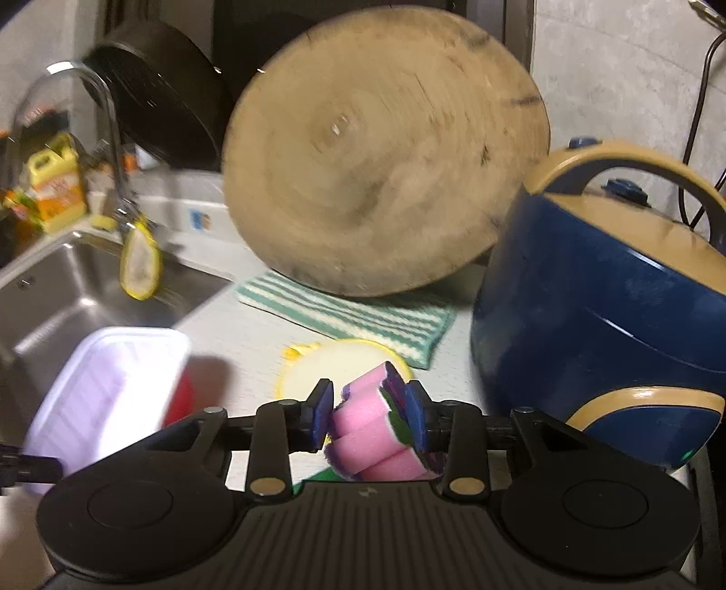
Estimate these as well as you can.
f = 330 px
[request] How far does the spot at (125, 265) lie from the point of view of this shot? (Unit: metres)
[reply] 0.426 m
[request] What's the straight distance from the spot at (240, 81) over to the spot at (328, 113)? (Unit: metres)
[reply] 0.178 m
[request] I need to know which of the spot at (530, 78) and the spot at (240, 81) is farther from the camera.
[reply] the spot at (240, 81)
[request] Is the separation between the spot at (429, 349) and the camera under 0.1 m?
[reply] no
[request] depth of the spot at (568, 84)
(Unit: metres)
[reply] 0.236 m
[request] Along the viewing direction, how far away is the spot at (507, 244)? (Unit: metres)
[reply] 0.192 m
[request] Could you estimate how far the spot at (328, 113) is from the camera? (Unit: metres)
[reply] 0.313 m
